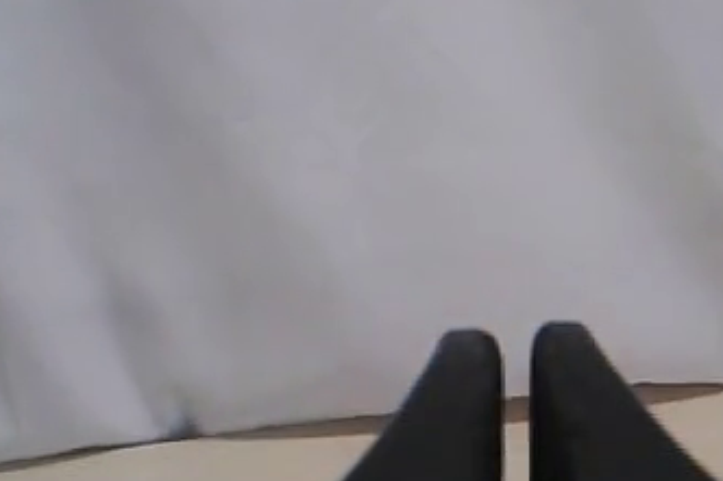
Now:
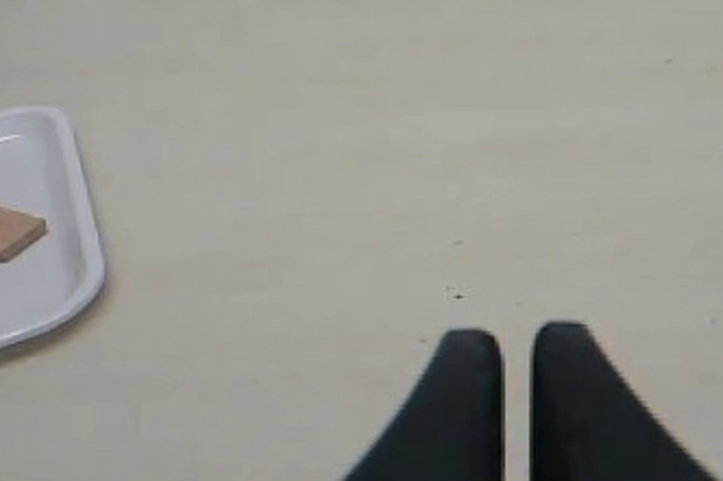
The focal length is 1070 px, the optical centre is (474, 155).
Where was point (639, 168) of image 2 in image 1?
out of view
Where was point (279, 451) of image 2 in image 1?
out of view
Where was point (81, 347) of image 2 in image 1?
out of view
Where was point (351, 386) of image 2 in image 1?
out of view
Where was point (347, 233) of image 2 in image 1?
out of view
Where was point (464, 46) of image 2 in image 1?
out of view
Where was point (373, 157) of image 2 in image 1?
out of view
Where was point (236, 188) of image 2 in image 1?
out of view
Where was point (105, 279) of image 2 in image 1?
out of view
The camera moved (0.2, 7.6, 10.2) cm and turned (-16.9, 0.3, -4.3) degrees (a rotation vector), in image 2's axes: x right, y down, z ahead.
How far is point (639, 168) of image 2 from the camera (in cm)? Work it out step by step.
In image 1: out of view, so can't triangulate
Depth ≈ 48.6 cm
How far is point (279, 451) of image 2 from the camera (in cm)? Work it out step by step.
In image 1: out of view, so can't triangulate
Depth ≈ 36.7 cm
